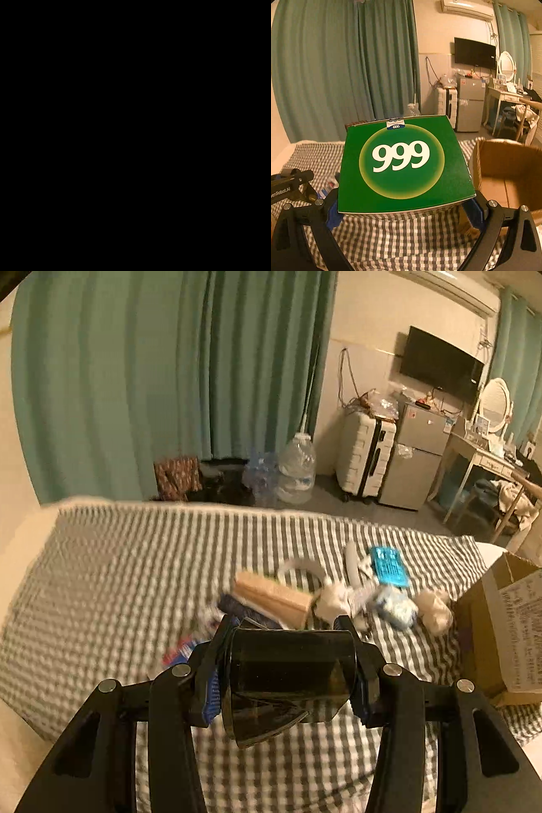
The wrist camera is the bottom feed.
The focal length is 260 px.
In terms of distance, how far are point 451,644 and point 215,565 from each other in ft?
1.410

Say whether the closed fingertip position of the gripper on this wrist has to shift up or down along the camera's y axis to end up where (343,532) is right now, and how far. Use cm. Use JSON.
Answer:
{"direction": "up", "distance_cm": 6.2}

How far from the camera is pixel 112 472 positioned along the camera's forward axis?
890 millimetres

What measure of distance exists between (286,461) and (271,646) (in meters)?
1.523

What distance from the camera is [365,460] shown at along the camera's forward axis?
1544 mm

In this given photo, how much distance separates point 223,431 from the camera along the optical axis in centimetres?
190.5

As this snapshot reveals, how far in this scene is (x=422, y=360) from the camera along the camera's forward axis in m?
1.274

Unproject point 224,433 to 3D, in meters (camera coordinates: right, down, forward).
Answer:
(-0.384, -0.874, 1.920)

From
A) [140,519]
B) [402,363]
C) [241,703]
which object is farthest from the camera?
[402,363]

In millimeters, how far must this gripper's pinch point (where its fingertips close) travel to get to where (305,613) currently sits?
187

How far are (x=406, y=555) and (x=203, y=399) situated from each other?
1821 mm

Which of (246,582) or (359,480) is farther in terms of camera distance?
(359,480)

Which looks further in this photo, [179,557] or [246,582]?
[179,557]

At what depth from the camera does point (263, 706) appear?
0.270ft

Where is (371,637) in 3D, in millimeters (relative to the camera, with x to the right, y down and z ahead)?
(150, 143, 347)

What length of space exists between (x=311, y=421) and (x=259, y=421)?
1.311 feet

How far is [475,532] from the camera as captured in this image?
1620mm

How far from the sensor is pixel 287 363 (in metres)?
1.540

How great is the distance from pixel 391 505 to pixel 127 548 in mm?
1778

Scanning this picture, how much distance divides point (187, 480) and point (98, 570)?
1.239 meters

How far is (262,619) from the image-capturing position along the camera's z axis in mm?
295

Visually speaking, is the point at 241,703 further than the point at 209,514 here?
No

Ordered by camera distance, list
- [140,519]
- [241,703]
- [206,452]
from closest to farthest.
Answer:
[241,703] < [140,519] < [206,452]

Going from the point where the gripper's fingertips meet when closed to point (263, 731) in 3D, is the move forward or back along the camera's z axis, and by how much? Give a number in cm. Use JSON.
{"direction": "back", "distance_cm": 4.1}

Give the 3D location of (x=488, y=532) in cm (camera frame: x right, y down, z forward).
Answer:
(168.0, -10.2, 146.8)

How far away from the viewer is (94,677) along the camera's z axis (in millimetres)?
266

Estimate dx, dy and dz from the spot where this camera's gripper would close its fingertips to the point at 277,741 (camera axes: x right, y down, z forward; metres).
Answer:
(-0.004, 0.193, 0.109)
